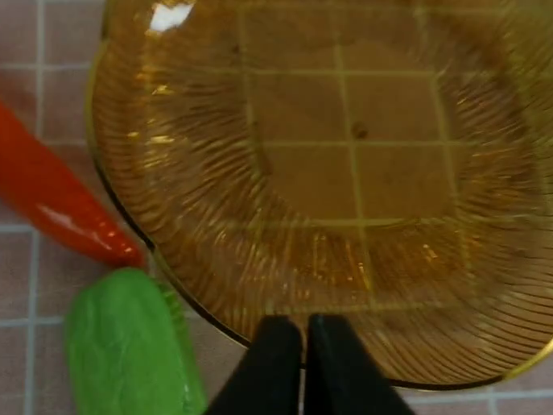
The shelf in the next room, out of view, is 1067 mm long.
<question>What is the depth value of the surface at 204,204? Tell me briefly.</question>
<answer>Looks like 31.5 centimeters.</answer>
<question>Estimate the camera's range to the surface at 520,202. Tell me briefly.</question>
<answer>That's 34.4 centimeters.</answer>
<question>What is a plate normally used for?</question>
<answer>A plate is normally used for holding or serving food.</answer>
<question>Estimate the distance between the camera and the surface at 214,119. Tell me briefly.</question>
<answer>33.2 centimeters, roughly.</answer>
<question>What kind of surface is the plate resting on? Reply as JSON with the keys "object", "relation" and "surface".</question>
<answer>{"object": "plate", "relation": "on", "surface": "tile-patterned surface with a grid of pale lines"}</answer>
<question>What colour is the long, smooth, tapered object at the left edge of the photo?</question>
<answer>The long, tapered object is red.</answer>
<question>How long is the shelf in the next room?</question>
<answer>1067 mm long</answer>
